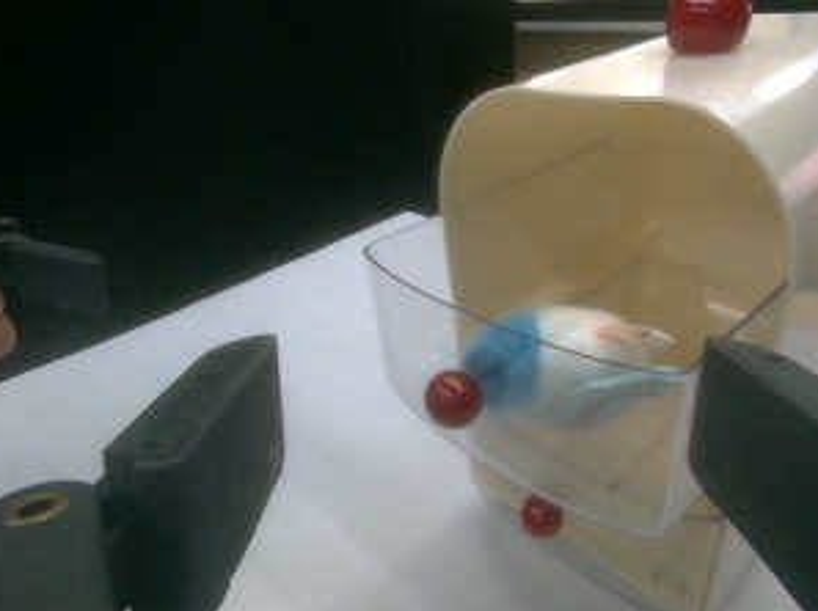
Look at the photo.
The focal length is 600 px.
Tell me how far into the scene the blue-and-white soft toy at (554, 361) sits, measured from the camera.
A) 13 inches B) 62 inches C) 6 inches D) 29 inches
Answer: C)
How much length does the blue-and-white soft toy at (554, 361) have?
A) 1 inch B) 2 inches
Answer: B)
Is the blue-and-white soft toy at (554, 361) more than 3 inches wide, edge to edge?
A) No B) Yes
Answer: A)
